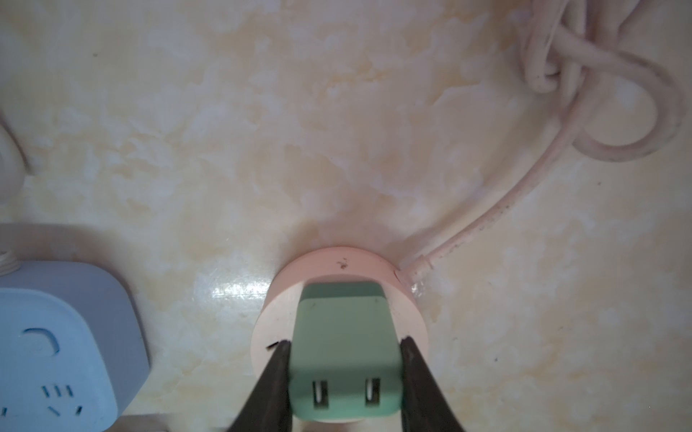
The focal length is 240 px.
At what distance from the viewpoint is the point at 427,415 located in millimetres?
62

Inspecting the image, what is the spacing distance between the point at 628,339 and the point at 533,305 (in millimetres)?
86

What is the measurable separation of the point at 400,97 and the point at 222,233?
0.400 feet

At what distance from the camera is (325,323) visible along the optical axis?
9.4 cm

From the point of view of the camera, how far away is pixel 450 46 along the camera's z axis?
11.7cm

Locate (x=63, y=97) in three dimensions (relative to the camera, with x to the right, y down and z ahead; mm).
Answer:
(-137, -55, 118)

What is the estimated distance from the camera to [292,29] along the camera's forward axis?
0.370 feet

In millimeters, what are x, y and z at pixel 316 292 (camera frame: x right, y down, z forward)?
(-13, 33, 113)

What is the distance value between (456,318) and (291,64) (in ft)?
0.580

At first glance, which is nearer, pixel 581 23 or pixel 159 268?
pixel 581 23

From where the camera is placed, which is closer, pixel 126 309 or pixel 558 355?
pixel 126 309

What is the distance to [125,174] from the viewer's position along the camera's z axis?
0.426ft

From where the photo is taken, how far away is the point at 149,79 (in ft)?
0.383

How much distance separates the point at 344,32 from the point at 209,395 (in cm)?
23.8

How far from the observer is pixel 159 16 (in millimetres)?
110

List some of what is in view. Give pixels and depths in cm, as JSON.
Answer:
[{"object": "round pink socket", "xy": [339, 261], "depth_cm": 13.1}, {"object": "green plug", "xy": [344, 336], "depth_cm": 8.9}]

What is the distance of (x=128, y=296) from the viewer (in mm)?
147

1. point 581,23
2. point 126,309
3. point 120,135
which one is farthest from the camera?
point 126,309
